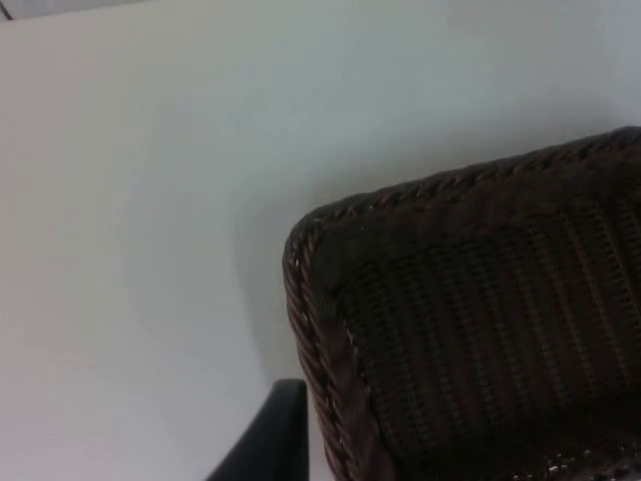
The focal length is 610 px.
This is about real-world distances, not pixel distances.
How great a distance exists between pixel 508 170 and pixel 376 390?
0.521 feet

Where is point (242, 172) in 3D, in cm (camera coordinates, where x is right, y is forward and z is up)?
(-5.5, 41.5, 5.3)

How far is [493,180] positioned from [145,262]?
0.728 ft

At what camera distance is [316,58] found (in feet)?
1.434

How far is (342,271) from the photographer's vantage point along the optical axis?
1.319ft

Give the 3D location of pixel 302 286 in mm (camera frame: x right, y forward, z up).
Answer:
(-12, 346, -20)

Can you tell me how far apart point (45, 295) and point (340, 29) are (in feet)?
0.882

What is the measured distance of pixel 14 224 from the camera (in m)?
0.391

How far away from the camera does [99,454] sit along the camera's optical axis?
0.373m

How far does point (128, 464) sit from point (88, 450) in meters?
0.025

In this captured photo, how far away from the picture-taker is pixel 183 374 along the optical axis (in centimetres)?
38.7

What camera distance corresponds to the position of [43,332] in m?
0.381

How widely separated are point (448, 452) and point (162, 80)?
0.310m

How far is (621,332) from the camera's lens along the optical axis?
0.418 metres

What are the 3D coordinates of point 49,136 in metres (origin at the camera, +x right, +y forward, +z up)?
(-0.179, 0.404, 0.075)

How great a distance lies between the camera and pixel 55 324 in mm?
383

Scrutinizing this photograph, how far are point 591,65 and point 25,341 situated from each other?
43.8 centimetres

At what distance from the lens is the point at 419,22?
452mm
